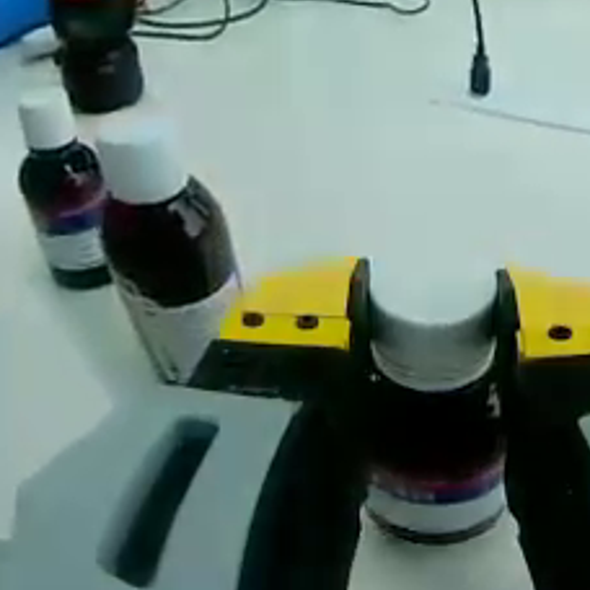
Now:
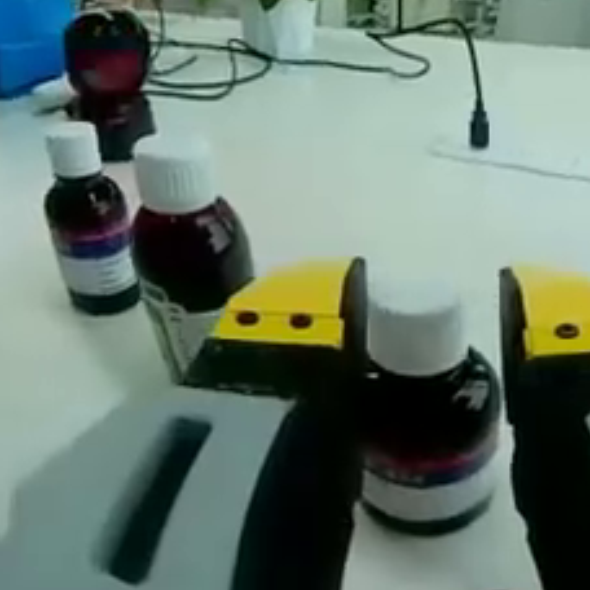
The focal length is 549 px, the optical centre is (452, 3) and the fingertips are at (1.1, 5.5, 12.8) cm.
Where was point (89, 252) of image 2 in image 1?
[65, 227]
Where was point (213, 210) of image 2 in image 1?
[185, 195]
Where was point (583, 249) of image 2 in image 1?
[586, 212]
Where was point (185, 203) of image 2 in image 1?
[153, 192]
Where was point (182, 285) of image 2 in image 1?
[154, 280]
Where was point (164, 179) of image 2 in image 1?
[131, 167]
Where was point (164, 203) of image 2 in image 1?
[131, 192]
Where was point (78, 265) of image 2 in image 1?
[54, 241]
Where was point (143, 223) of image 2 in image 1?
[111, 212]
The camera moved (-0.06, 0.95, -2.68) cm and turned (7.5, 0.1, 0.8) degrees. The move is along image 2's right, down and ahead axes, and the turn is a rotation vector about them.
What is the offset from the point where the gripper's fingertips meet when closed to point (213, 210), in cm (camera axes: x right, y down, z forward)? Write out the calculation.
In image 1: (185, 195)
Lens distortion: large, but it mostly cancels out here
With the camera's turn undone = (185, 195) rotated by (-7.5, -0.1, -0.8) degrees = (172, 284)
Parallax in y = 284 − 210 = 74 px
Pixels from centre = 284 − 3 = 281 px
Depth = (focal length × move down − pixels from centre × move ahead) ÷ parallax = (549 × 0.95 − 281 × (-2.68)) ÷ 74 = (521.55 − (-753.08)) ÷ 74 = 1274.63 ÷ 74 = 17.2 cm
Right of the camera ≈ -8.5 cm
Down from the camera ≈ 7.4 cm
Offset = (right, down, depth) − fingertips = (-8.5, 7.4, 17.2) − (1.1, 5.5, 12.8) = (-9.6, 1.9, 4.4) cm
Between the fingers? no
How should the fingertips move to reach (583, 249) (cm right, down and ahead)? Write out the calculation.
In image 1: (586, 212)
Lens distortion: too large to triangulate
Depth ≈ 31.5 cm
Right of the camera ≈ 8.3 cm
Down from the camera ≈ 15.6 cm
Offset = (right, down, depth) − fingertips = (8.3, 15.6, 31.5) − (1.1, 5.5, 12.8) = (7.2, 10.1, 18.7) cm
Between the fingers? no
